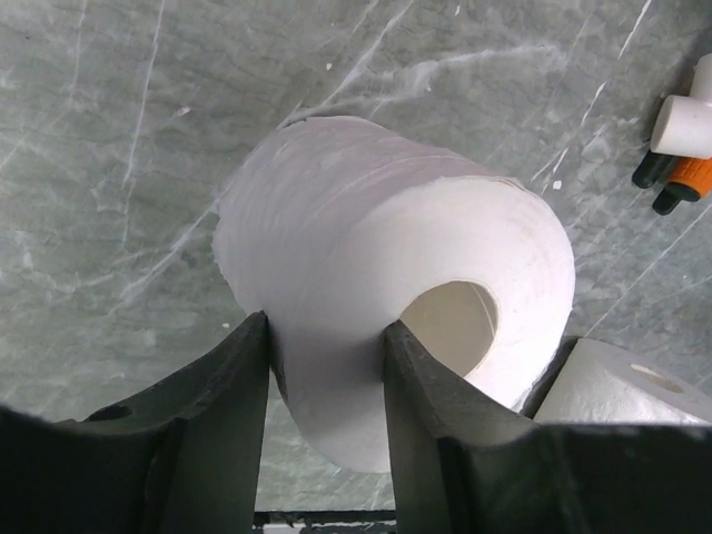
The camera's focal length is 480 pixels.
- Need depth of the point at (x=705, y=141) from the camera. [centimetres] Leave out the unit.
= 27.8
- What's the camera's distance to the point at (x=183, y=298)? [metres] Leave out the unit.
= 0.214
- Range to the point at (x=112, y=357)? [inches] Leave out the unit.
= 8.3
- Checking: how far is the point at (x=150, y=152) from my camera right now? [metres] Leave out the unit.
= 0.184
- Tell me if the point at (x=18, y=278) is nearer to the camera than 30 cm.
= Yes.
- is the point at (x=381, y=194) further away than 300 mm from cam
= No.
